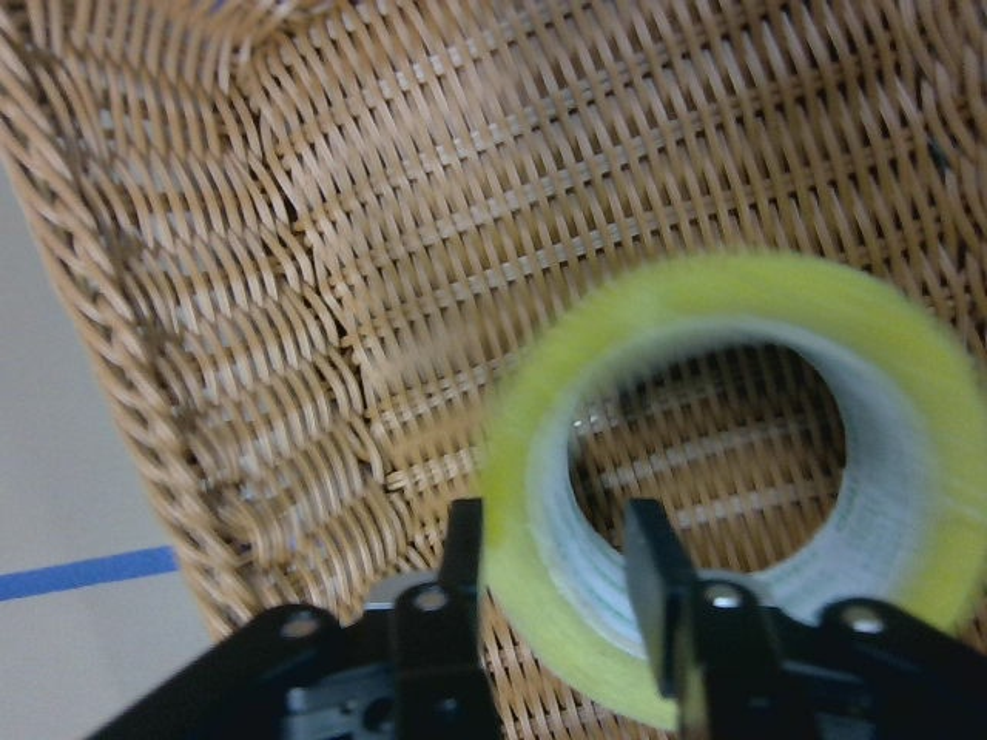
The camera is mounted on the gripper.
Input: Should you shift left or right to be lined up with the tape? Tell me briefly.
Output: Hmm, right.
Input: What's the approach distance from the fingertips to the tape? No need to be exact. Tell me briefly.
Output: Approx. 10 mm.
